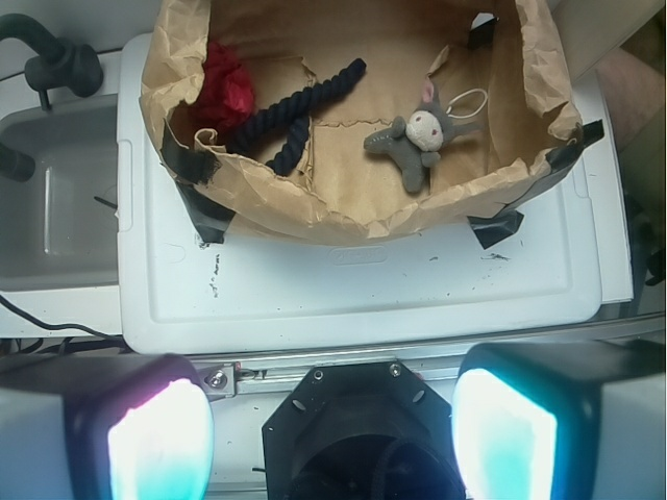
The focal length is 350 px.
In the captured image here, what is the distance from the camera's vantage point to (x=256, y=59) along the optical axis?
0.30 metres

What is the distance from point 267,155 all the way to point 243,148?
2.6 cm

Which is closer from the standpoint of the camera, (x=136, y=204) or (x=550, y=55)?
(x=550, y=55)

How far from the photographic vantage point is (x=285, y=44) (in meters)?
0.30

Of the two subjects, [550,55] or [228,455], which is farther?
[228,455]

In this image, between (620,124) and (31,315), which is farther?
(620,124)

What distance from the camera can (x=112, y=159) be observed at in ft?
1.20

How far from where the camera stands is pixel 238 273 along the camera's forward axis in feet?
0.94

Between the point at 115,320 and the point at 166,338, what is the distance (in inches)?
2.07

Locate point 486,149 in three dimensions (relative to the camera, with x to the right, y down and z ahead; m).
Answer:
(0.143, -0.089, 0.284)

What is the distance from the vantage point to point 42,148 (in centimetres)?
35.2

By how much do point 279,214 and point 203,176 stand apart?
0.137ft

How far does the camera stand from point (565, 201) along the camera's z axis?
0.931ft

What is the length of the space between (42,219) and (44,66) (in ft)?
0.54

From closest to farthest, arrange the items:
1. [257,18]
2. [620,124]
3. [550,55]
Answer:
[550,55] → [257,18] → [620,124]

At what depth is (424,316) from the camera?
10.98 inches

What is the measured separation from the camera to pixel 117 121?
1.001 feet

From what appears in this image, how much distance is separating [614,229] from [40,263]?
56.6cm

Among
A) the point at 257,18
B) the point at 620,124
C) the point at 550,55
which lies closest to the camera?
the point at 550,55

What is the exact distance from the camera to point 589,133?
16.2 centimetres

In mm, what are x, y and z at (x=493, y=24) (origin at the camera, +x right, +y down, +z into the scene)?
(144, -188, 263)

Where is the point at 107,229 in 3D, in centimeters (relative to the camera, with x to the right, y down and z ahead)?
(-22.7, -2.8, 36.4)

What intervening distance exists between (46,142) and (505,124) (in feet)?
1.47
